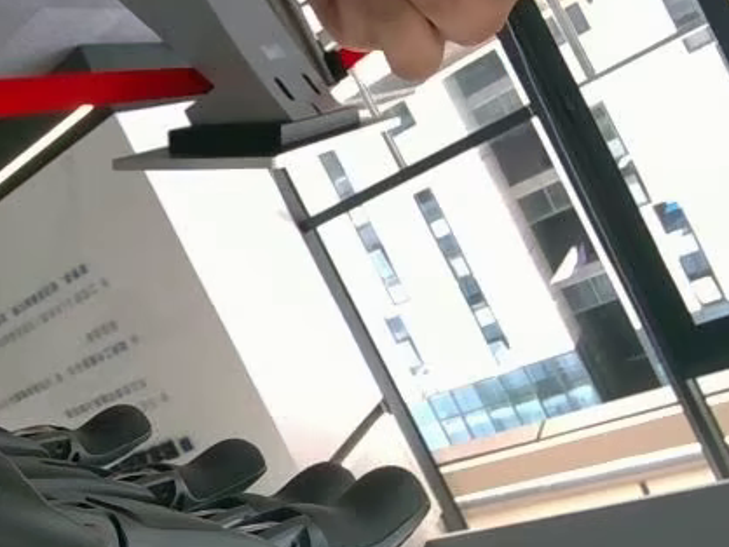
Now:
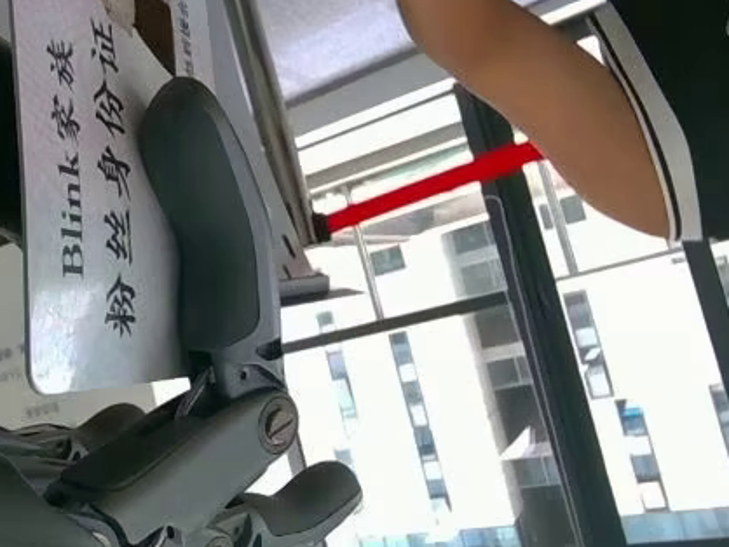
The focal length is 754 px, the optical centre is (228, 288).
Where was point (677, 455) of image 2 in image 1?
[724, 248]
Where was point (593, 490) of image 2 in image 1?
[648, 296]
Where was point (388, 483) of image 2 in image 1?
[444, 340]
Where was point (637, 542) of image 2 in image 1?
[700, 336]
